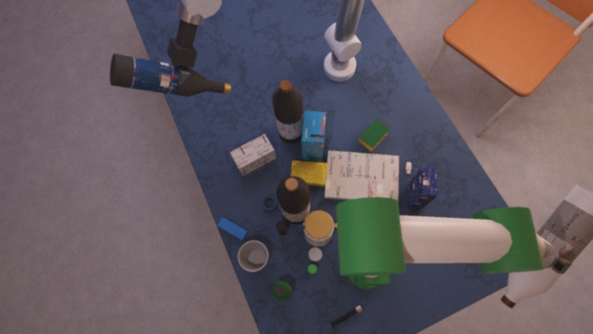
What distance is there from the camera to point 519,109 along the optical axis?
205.3 cm

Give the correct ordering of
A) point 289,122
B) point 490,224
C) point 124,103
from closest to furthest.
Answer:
point 490,224 < point 289,122 < point 124,103

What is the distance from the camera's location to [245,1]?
1.525 metres

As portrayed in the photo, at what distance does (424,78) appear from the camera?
1.989m

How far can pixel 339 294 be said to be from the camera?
3.823 feet

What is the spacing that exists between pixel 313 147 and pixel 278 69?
1.299 feet

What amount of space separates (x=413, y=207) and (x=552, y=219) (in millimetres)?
415

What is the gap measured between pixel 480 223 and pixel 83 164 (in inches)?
78.66

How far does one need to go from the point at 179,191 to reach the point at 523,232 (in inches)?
64.72

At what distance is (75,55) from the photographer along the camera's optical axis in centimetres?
226.5

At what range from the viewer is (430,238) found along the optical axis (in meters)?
0.589

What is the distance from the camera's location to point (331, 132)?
1334 millimetres

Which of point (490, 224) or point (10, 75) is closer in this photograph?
point (490, 224)

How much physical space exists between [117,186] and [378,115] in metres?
1.392

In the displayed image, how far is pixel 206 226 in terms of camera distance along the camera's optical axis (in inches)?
75.35

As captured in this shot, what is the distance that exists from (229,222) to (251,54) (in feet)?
2.076

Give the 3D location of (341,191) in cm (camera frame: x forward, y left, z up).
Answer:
(124.8, -14.3, -7.9)

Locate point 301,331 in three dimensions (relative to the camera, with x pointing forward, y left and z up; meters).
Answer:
(1.136, -0.014, -0.479)

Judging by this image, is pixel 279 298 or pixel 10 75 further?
pixel 10 75

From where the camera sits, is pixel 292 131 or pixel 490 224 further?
pixel 292 131

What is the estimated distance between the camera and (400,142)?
1314 mm

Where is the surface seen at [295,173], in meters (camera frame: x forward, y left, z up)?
(1.259, 0.003, -0.022)

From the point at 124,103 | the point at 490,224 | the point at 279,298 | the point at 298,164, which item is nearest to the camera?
the point at 490,224
